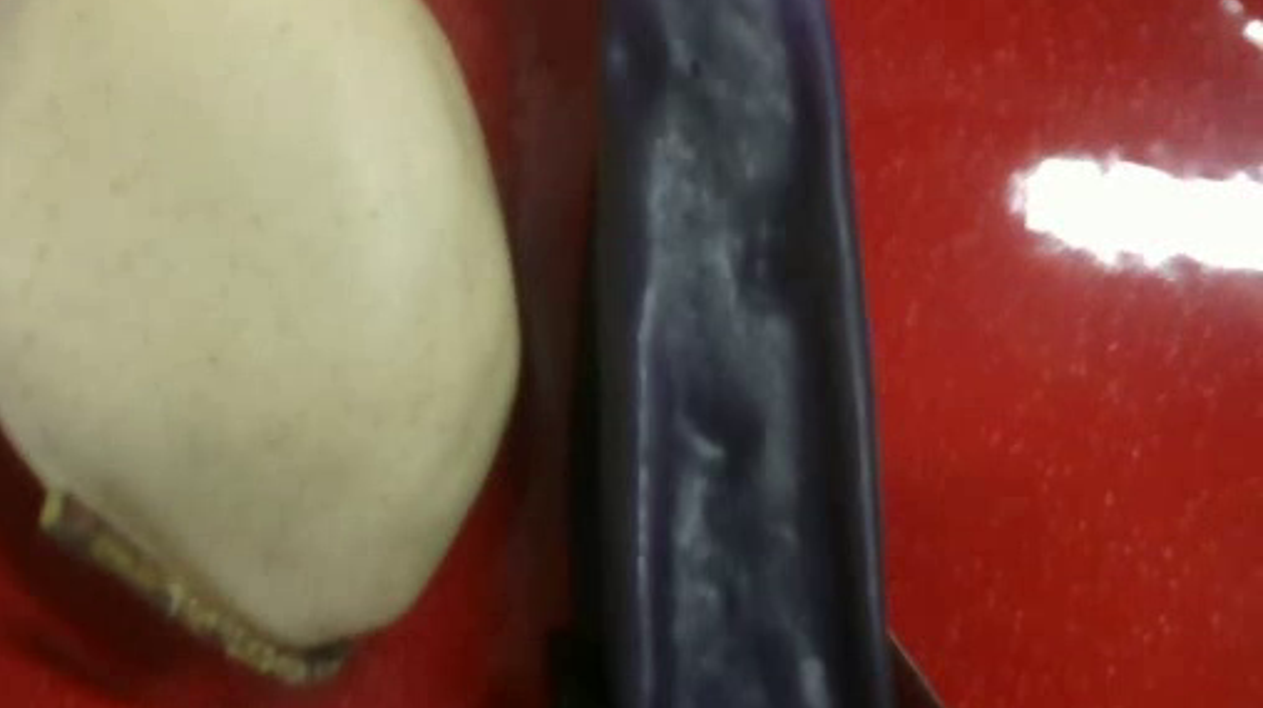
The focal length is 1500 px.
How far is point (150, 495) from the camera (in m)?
0.171
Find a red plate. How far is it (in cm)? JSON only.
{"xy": [1050, 3], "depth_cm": 21.8}
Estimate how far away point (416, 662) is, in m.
0.217
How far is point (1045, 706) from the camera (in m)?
0.211
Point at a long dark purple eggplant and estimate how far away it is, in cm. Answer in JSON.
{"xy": [742, 542], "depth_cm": 15.5}
